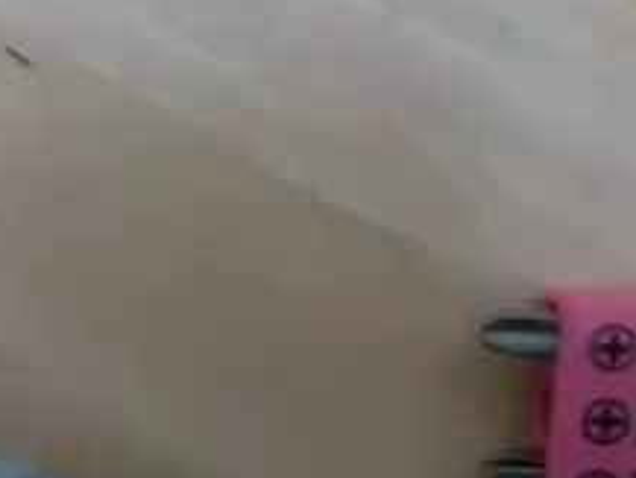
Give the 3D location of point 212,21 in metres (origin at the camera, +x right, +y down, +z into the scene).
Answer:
(-0.008, -0.016, 0.077)

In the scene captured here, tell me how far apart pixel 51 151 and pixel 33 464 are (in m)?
0.025

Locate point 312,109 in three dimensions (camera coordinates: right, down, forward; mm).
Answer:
(0, -10, 78)

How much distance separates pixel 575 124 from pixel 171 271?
35 millimetres

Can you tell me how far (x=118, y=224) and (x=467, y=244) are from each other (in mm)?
28

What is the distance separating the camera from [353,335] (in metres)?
0.079

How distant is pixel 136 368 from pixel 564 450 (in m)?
0.036

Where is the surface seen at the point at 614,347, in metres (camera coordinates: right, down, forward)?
(0.025, 0.009, 0.078)

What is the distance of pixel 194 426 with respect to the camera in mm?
80

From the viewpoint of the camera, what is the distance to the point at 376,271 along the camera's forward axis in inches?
3.11

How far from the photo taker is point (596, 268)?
0.080 meters

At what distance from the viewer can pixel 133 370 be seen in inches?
3.11

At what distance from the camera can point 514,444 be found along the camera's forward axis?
0.081 m

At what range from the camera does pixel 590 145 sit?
0.079 meters

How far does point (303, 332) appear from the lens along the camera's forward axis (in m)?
0.079

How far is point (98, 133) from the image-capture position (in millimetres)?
77
